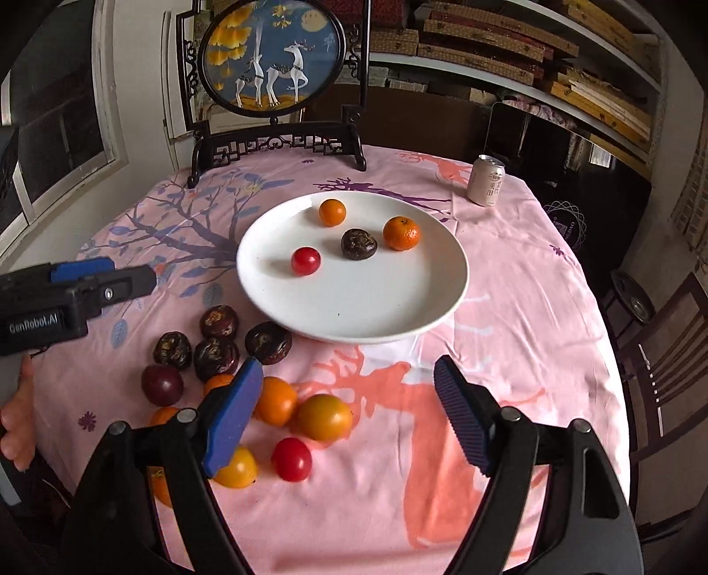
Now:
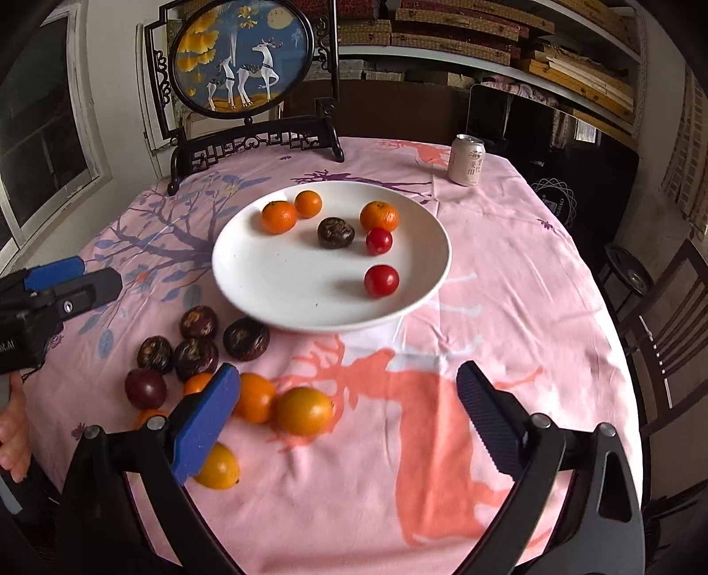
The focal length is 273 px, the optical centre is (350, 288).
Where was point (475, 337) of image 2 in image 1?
[486, 356]
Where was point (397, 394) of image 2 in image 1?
[411, 406]
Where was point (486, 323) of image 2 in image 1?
[497, 344]
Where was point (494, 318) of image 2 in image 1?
[503, 339]
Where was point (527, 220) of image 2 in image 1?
[540, 245]
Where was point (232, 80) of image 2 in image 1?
[262, 78]
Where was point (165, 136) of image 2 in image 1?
[188, 128]
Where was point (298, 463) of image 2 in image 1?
[313, 466]
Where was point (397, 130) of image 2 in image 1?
[416, 141]
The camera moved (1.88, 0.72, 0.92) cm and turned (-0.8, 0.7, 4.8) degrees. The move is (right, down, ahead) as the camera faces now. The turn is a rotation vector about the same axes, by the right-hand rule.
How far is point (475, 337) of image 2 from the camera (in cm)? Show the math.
Same point in image 1: (486, 356)
Lens distortion: too large to triangulate
Estimated depth ≈ 22.7 cm
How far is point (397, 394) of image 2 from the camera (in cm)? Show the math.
Same point in image 1: (411, 406)
Lens distortion: too large to triangulate
Estimated depth ≈ 19.6 cm
